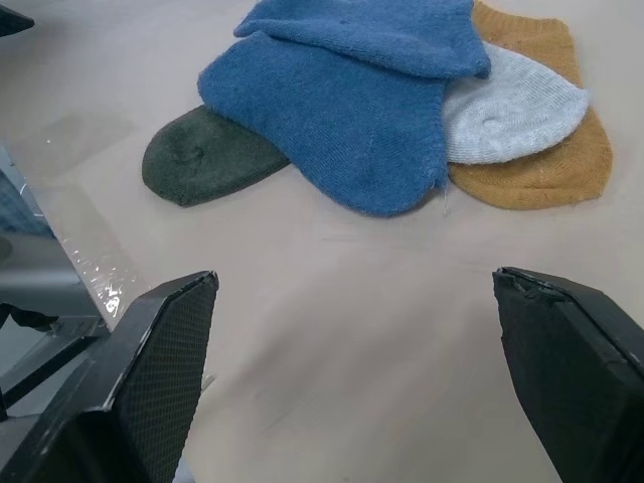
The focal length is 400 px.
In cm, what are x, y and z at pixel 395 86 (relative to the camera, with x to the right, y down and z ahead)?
(3.6, -7.2, 18.4)

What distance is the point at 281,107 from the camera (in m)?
0.192

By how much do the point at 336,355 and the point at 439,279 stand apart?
0.045 metres

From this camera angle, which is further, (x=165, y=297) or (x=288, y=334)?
(x=288, y=334)

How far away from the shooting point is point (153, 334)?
6.6cm

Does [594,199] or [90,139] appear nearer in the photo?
[594,199]

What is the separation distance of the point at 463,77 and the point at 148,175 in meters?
0.162

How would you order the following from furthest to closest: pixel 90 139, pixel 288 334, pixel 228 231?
pixel 90 139, pixel 228 231, pixel 288 334

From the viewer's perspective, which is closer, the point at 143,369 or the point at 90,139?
the point at 143,369

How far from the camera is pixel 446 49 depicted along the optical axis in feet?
0.615

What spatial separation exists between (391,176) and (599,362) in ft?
0.372

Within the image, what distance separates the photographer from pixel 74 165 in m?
0.226

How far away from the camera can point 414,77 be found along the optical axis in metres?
0.184

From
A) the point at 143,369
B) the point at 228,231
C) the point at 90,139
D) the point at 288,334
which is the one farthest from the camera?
the point at 90,139

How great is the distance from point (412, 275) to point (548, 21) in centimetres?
17.1

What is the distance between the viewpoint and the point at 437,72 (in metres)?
0.176

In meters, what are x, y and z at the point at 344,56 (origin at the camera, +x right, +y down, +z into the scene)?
(0.014, -0.092, 0.197)

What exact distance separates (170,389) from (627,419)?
0.073 meters

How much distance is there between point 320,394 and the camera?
0.413 ft

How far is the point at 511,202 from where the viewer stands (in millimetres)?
152

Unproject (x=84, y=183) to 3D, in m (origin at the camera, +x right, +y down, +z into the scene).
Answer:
(-0.128, -0.032, 0.216)

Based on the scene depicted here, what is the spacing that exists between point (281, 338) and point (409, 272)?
0.052 metres

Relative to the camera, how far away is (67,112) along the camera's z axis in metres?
0.263
